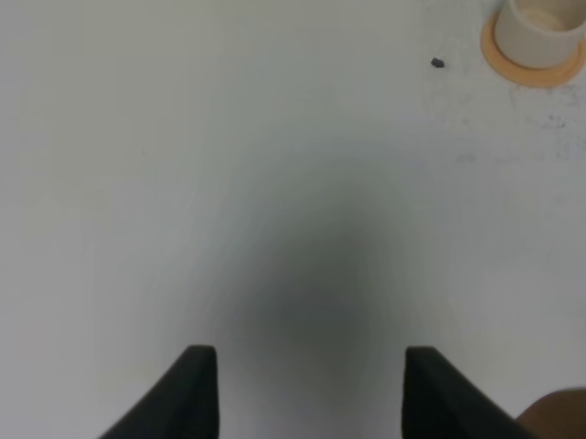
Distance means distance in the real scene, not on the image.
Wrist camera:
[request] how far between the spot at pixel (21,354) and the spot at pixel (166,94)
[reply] 17.1 cm.
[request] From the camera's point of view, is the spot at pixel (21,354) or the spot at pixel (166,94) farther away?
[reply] The spot at pixel (166,94).
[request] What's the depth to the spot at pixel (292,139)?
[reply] 34.6 cm.
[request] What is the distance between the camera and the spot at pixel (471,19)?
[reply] 38.0 cm.
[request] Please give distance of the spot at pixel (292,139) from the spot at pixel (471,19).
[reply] 14.8 cm.
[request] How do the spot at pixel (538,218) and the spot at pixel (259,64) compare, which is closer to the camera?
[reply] The spot at pixel (538,218).
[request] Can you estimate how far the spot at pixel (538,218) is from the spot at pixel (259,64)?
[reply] 19.2 cm.
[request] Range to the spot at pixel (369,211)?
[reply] 32.5 cm.
